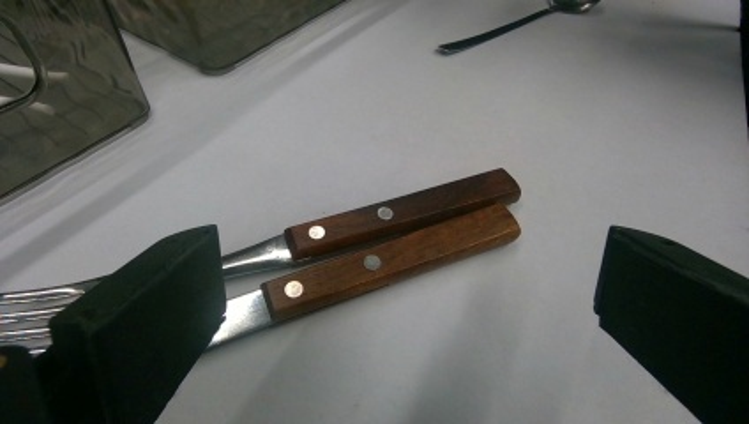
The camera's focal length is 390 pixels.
<question>Trimming one side off the image so that the blade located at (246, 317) is cut out, which side goes, the right or left?</question>
<answer>left</answer>
<question>If this photo were mirrored left-to-right, would the wooden handle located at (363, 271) then appear to the left of the blade?</question>
<answer>yes</answer>
